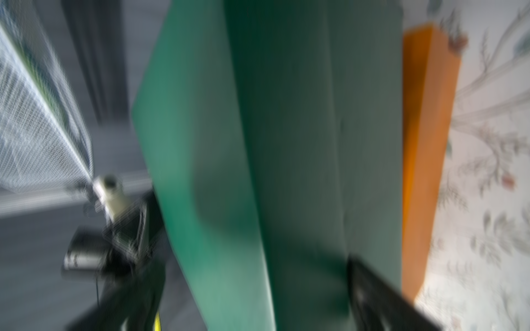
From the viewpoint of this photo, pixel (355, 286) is 9cm away.
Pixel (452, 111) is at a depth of 19cm.
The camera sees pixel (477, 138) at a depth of 18cm.
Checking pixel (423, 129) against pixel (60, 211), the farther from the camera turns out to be pixel (60, 211).
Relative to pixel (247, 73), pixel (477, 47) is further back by 12cm.
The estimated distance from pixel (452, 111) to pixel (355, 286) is 22cm.
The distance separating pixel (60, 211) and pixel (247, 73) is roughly 98cm.
